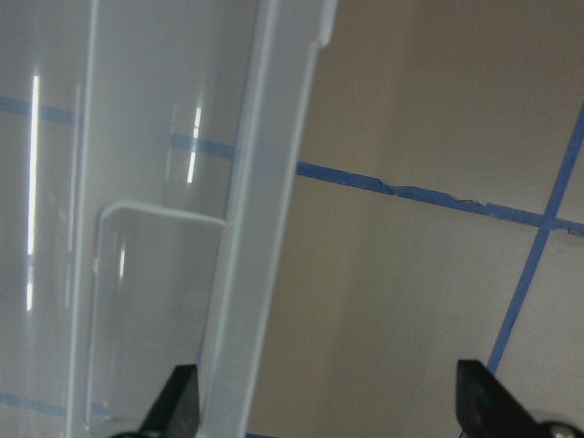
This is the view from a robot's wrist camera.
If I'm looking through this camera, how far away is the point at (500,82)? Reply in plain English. It's 29.5 cm away.
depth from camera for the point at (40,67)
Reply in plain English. About 28.3 cm.
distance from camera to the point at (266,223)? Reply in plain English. Close to 31.5 cm.
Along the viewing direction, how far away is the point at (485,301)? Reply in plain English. 33.8 cm.
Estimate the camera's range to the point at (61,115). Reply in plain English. 29.1 cm or so.
